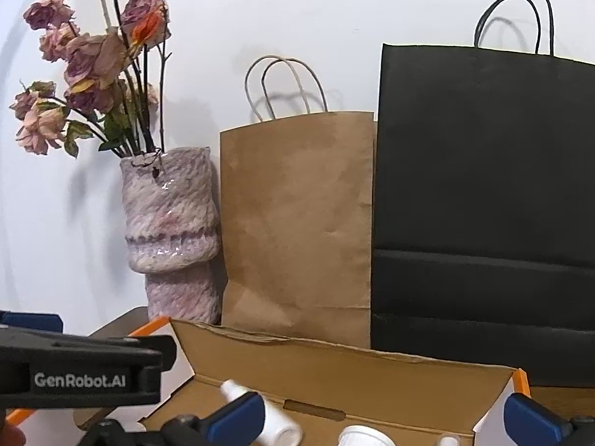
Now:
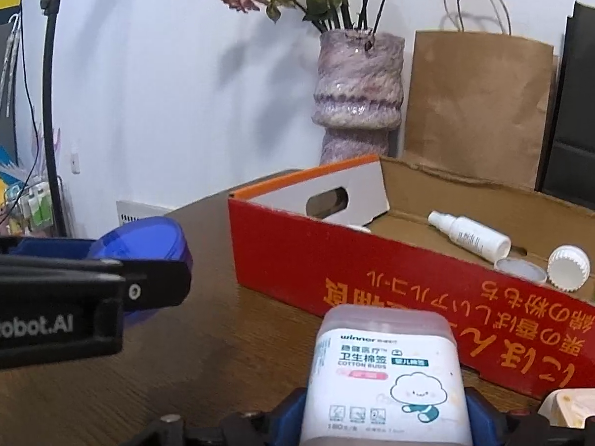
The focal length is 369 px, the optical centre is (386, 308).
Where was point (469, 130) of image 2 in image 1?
[282, 250]
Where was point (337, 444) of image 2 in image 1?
out of view
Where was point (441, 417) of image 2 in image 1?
out of view
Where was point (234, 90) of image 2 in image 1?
[82, 221]
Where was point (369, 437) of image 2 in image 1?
out of view
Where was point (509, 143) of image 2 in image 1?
[328, 258]
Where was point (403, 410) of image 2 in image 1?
out of view
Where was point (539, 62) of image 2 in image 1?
[354, 140]
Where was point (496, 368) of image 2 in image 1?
out of view
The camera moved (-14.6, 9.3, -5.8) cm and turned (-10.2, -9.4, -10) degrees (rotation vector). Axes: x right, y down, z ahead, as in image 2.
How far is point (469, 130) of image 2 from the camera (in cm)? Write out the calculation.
Same point in image 1: (282, 250)
Lens distortion: too large to triangulate
Estimated depth ≈ 45.2 cm
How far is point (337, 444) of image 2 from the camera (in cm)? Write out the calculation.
Same point in image 1: out of view, so can't triangulate
Estimated depth ≈ 10.3 cm
